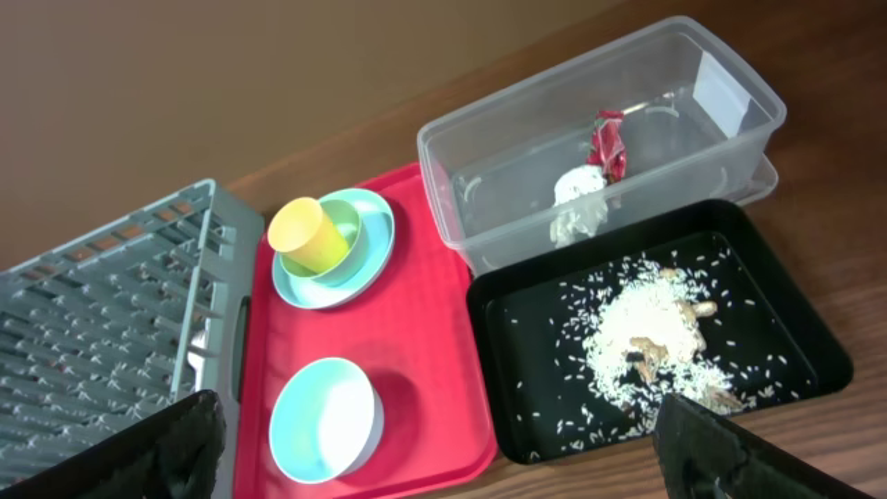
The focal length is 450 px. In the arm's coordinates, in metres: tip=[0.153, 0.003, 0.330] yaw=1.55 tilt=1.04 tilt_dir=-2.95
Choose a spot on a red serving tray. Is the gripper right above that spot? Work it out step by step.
Red serving tray: at (398, 330)
Spot straight below the gripper: below the picture
Error right in the picture ~ -0.175 m
Error up in the picture ~ 0.177 m
Picture right, in the arm's axes = (cos(yaw), sin(yaw)) = (cos(1.55), sin(1.55)) = (0.021, 1.000)
Picture up, in the arm's axes = (-sin(yaw), cos(yaw)) = (-1.000, 0.021)
Move = error right * picture right + error up * picture up = -0.175 * (0.021, 1.000) + 0.177 * (-1.000, 0.021) = (-0.181, -0.171) m
Goal = tip + move = (0.153, 0.003) + (-0.181, -0.171) = (-0.028, -0.168) m
Length of the move = sqrt((-0.181)**2 + (-0.171)**2) = 0.249 m
Lined up (within 0.02 m)? 0.249 >= 0.02, so no
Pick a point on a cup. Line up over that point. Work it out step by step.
Cup: at (306, 240)
Spot straight below the gripper: below the picture
Error right in the picture ~ -0.256 m
Error up in the picture ~ 0.263 m
Picture right, in the arm's axes = (cos(yaw), sin(yaw)) = (cos(1.55), sin(1.55)) = (0.021, 1.000)
Picture up, in the arm's axes = (-sin(yaw), cos(yaw)) = (-1.000, 0.021)
Move = error right * picture right + error up * picture up = -0.256 * (0.021, 1.000) + 0.263 * (-1.000, 0.021) = (-0.268, -0.250) m
Goal = tip + move = (0.153, 0.003) + (-0.268, -0.250) = (-0.115, -0.247) m
Length of the move = sqrt((-0.268)**2 + (-0.250)**2) = 0.367 m
Already lined up (within 0.02 m)? 0.367 >= 0.02, so no
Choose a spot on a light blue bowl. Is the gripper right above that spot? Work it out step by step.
Light blue bowl: at (327, 416)
Spot straight below the gripper: below the picture
Error right in the picture ~ -0.252 m
Error up in the picture ~ 0.088 m
Picture right, in the arm's axes = (cos(yaw), sin(yaw)) = (cos(1.55), sin(1.55)) = (0.021, 1.000)
Picture up, in the arm's axes = (-sin(yaw), cos(yaw)) = (-1.000, 0.021)
Move = error right * picture right + error up * picture up = -0.252 * (0.021, 1.000) + 0.088 * (-1.000, 0.021) = (-0.093, -0.250) m
Goal = tip + move = (0.153, 0.003) + (-0.093, -0.250) = (0.060, -0.247) m
Length of the move = sqrt((-0.093)**2 + (-0.250)**2) = 0.267 m
Lined up (within 0.02 m)? 0.267 >= 0.02, so no
